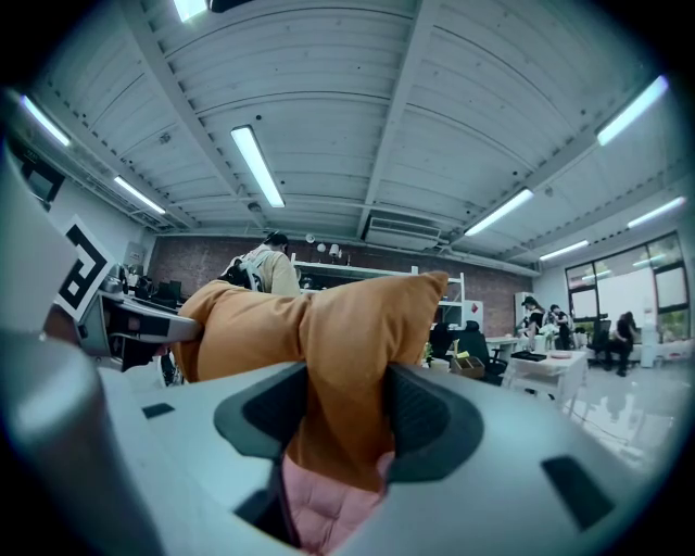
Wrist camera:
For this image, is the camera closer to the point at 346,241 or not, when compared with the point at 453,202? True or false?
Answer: false
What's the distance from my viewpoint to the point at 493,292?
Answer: 3.13m
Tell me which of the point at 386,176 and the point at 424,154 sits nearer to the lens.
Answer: the point at 424,154
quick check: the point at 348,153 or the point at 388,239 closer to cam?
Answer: the point at 348,153
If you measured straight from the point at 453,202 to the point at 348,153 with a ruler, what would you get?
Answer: 1.66m
